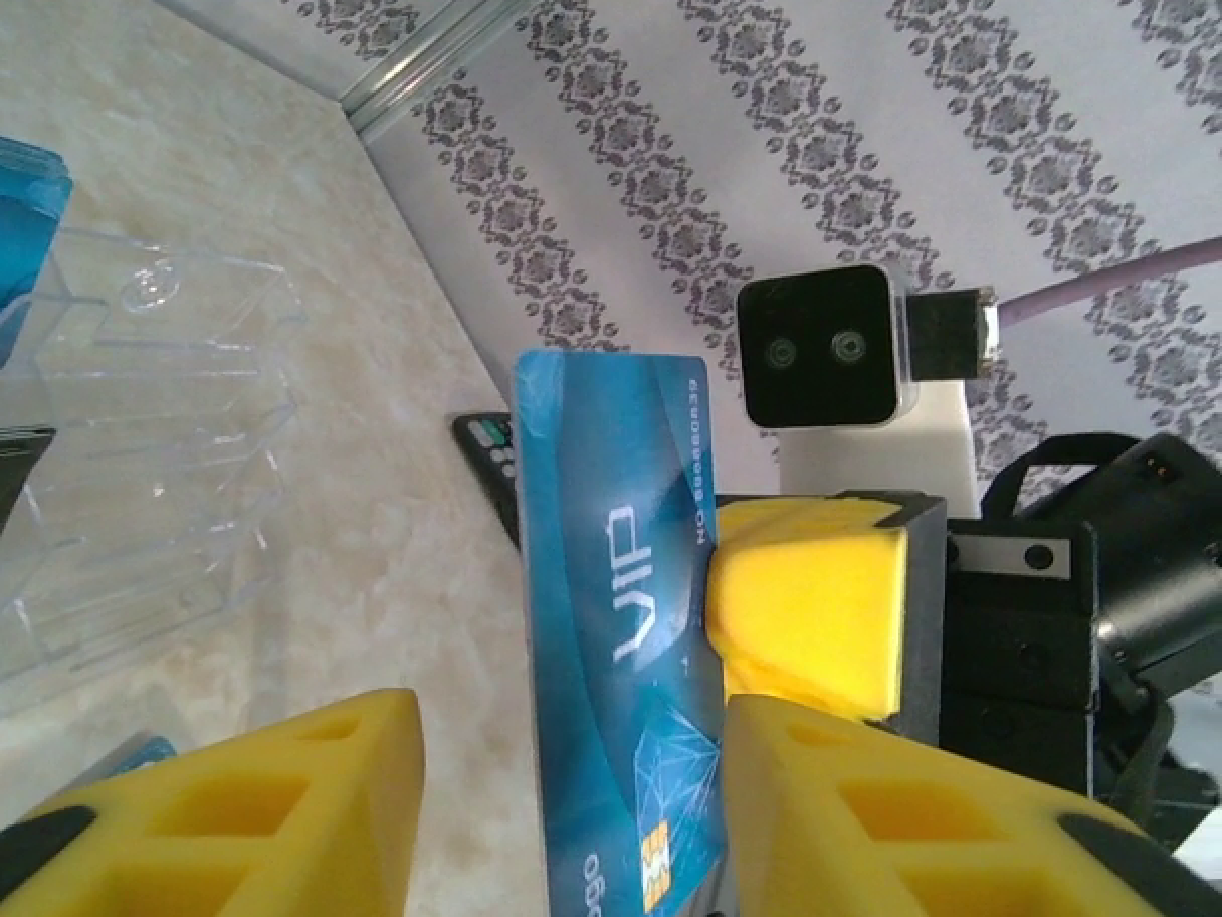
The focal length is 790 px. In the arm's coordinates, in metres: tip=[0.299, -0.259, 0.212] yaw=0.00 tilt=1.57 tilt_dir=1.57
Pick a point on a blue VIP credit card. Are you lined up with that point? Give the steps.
Blue VIP credit card: pixel (612, 425)
Where the gripper would land if it went straight down: (561, 737)
Error right in the picture ≈ -0.019 m, ignoring height (the point only appears right of the landing spot because of the viewpoint)
Error up in the picture ≈ 0.027 m
Picture right, in the arm's axes = (cos(yaw), sin(yaw)) = (cos(0.00), sin(0.00)) = (1.000, 0.000)
Picture up, in the arm's axes = (-sin(yaw), cos(yaw)) = (0.000, 1.000)
Move = error right × picture right + error up × picture up = -0.019 × (1.000, 0.000) + 0.027 × (0.000, 1.000) = (-0.019, 0.027) m
Target = tip + move = (0.299, -0.259) + (-0.019, 0.027) = (0.280, -0.232) m
Distance to move = √((-0.019)² + 0.027²) = 0.033 m
Lined up (within 0.02 m)? 0.033 ≥ 0.02, so no
